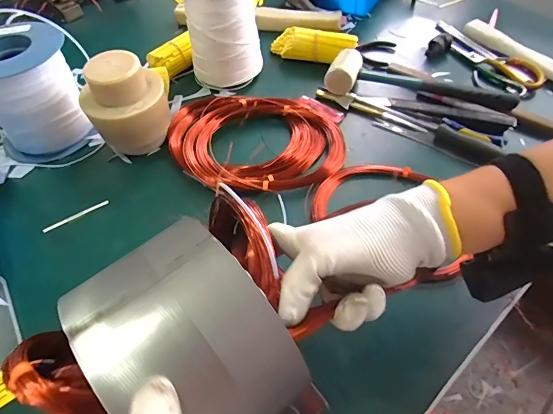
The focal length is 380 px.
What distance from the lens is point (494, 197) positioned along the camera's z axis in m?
0.26

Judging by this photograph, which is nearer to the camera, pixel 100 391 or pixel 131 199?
pixel 100 391

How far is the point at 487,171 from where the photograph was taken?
0.27 m

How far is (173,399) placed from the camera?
19.4cm

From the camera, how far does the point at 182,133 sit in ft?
1.79

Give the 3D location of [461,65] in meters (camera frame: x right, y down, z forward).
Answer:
(0.334, -0.257, 0.689)

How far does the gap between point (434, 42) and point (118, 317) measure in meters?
0.70

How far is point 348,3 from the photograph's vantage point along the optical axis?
78.9 cm

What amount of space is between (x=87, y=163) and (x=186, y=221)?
1.328 ft

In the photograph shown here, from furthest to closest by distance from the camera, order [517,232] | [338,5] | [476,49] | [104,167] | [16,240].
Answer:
[338,5], [476,49], [104,167], [16,240], [517,232]

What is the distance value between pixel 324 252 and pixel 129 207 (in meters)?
0.36

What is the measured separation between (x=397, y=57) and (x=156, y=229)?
54.4cm

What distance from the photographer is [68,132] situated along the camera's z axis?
1.892 feet

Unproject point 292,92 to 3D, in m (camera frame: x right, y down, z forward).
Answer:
(0.029, -0.210, 0.697)

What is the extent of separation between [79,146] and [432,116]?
54.6 centimetres

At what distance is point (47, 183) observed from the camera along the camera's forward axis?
555 millimetres

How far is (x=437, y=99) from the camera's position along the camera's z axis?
0.62m

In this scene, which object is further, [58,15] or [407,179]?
[58,15]

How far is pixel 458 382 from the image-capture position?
3.542ft

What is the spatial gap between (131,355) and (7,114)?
1.587 feet

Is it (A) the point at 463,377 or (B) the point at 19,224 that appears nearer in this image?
(B) the point at 19,224

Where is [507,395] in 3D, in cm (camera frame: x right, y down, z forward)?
(64.6, 52.6, 106.6)

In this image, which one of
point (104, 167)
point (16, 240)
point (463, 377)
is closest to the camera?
point (16, 240)
